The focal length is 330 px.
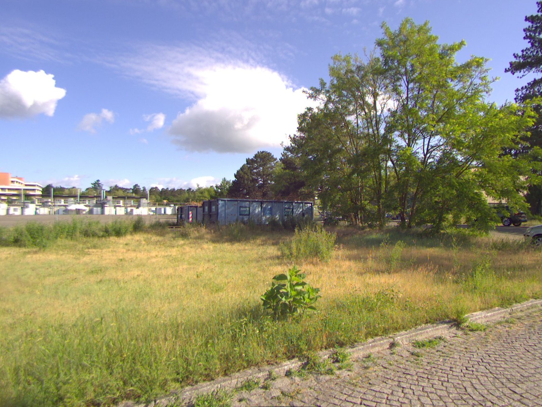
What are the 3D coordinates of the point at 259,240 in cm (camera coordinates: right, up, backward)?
(-43, -143, -1330)

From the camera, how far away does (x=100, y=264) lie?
8960 millimetres

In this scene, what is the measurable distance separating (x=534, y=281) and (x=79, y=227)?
15354 millimetres

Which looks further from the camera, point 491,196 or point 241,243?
point 491,196

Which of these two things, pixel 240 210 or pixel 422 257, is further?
pixel 240 210

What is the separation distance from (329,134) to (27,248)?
44.5 feet

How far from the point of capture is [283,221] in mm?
18148

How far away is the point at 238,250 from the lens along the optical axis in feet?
35.1

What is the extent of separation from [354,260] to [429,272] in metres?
1.84

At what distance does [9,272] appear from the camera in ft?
25.3

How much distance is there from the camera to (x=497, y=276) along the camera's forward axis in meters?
6.17

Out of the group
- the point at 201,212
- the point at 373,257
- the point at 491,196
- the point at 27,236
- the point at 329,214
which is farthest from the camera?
the point at 201,212

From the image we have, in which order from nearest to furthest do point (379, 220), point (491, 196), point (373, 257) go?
1. point (373, 257)
2. point (491, 196)
3. point (379, 220)

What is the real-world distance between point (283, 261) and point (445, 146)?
881cm

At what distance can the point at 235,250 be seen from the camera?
11.2 metres

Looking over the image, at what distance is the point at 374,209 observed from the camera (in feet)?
55.6

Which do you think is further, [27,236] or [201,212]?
[201,212]

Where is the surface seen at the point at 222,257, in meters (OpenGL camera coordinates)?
(-1.41, -1.51, -9.74)

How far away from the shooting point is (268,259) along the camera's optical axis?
9.25 m

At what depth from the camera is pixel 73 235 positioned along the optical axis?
1364cm

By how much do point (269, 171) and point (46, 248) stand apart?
63525 millimetres

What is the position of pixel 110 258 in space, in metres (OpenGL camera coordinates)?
(-4.67, -1.53, -9.92)

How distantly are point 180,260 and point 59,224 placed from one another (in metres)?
7.44
